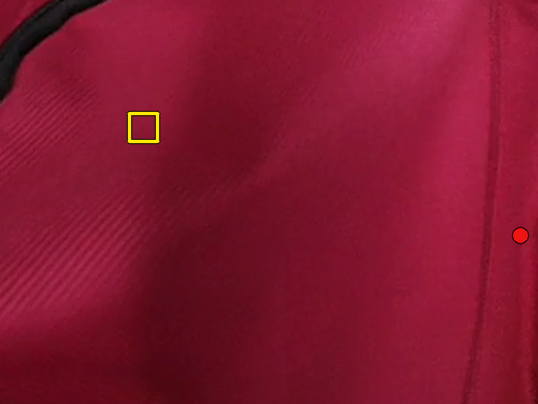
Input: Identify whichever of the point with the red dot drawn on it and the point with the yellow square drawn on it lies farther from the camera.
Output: point with the red dot drawn on it
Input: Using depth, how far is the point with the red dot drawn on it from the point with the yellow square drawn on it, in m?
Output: 0.133
